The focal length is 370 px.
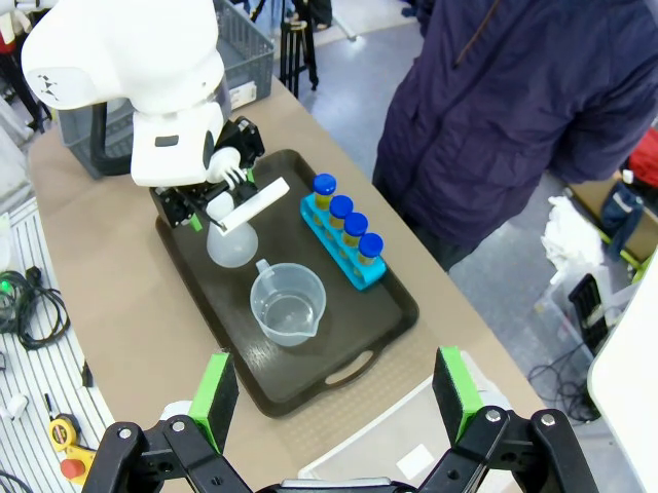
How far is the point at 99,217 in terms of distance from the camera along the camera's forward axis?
0.611m

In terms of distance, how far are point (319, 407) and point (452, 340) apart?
9.51 inches

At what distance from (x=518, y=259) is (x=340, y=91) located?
136.7cm

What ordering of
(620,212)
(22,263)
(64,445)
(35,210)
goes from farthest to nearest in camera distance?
1. (620,212)
2. (35,210)
3. (22,263)
4. (64,445)

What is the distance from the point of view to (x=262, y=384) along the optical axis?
52.6cm

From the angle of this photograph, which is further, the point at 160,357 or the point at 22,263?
the point at 22,263

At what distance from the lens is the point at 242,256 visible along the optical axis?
22.73 inches

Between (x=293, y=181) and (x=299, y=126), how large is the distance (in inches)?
5.45

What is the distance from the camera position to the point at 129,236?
60.1 centimetres

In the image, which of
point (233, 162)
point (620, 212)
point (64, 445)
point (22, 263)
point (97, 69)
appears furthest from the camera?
point (620, 212)

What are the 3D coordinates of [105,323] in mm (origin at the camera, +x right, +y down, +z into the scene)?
(-373, 116, 537)

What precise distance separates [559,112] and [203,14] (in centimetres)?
44.8

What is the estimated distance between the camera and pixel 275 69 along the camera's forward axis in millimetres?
2130

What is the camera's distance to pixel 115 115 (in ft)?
2.296

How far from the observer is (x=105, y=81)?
0.721ft

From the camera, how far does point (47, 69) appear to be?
19.2cm

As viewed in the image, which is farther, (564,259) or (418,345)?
(564,259)

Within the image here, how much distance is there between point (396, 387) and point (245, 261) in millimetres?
311

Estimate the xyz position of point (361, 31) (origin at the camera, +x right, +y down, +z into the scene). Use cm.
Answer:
(22.8, -160.9, 237.3)

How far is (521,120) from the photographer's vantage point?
458 millimetres

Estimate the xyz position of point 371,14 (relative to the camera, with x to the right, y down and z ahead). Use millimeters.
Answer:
(326, -1864, 2497)

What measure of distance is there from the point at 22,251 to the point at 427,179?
0.943 meters

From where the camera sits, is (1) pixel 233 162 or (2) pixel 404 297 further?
(2) pixel 404 297
